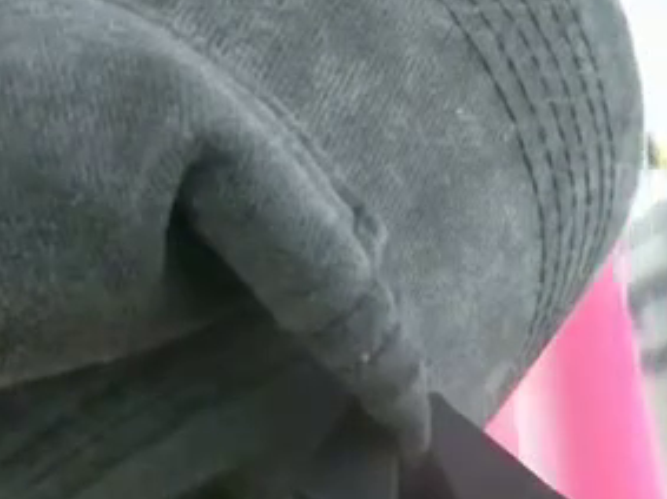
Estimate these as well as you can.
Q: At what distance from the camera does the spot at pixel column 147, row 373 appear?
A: ~3.6 inches
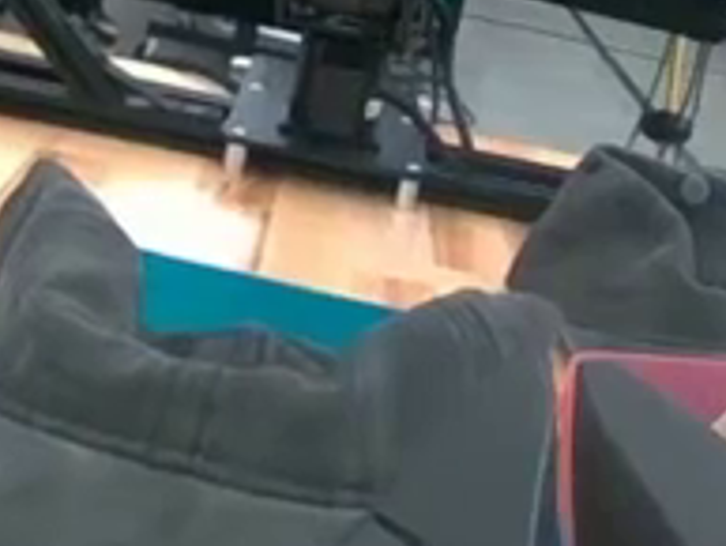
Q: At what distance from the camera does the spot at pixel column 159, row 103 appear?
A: ~30.1 inches
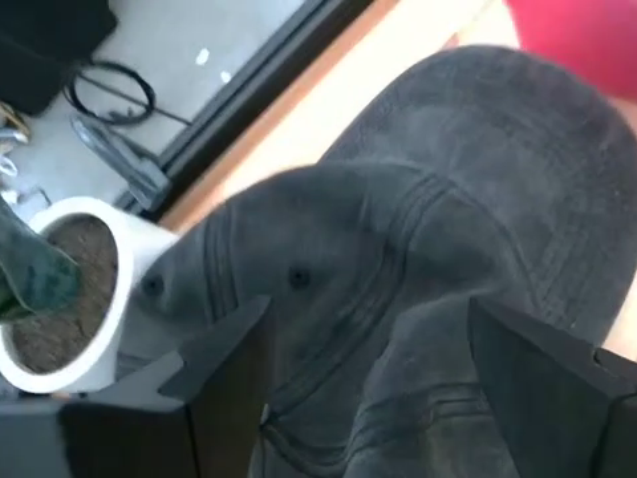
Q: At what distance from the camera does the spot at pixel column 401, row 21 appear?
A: ~10.9 inches
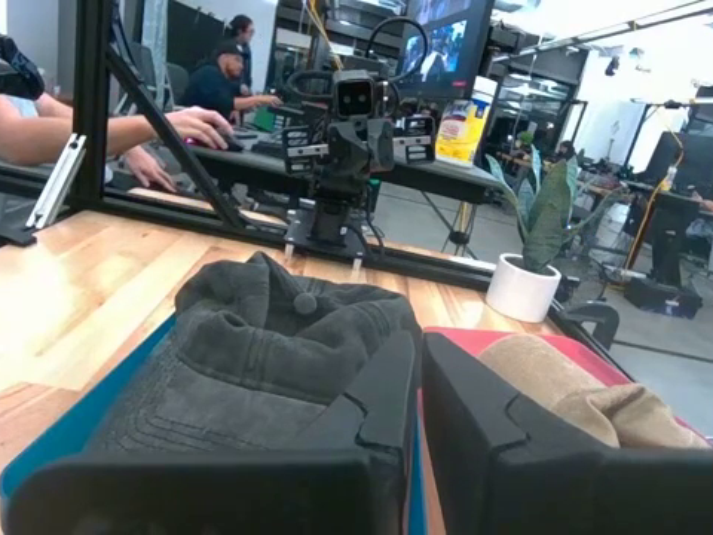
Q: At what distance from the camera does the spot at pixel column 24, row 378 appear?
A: ~14.2 inches
